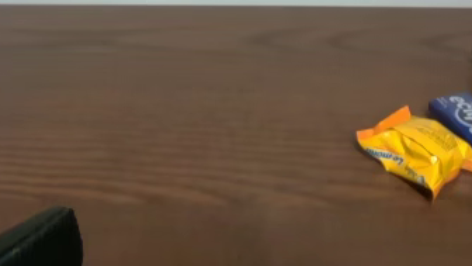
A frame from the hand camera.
Which direction, left or right, do you sweep the blue wrapper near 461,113 to get it farther from the gripper, as the camera sees it?
Answer:
Right.
To get closer to the blue wrapper, which way should the gripper slide sideways in the camera's view, right or left?
Answer:
Right.
Would the horizontal pixel coordinate of the centre be larger than that of the yellow packet near 415,147?
Answer:
No.
